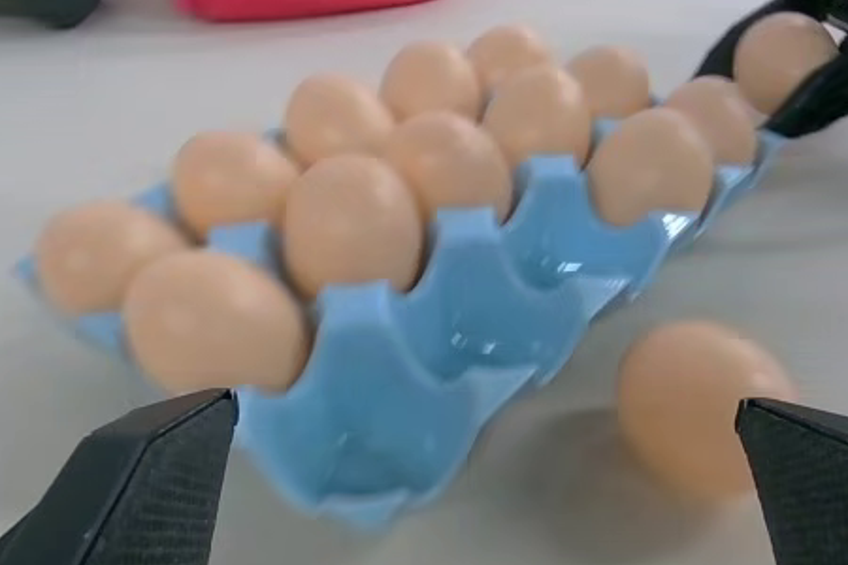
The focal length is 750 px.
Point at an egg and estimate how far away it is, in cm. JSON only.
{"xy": [213, 321], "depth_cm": 16.4}
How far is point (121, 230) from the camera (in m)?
0.186
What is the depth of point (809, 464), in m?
0.085
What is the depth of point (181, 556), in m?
0.082
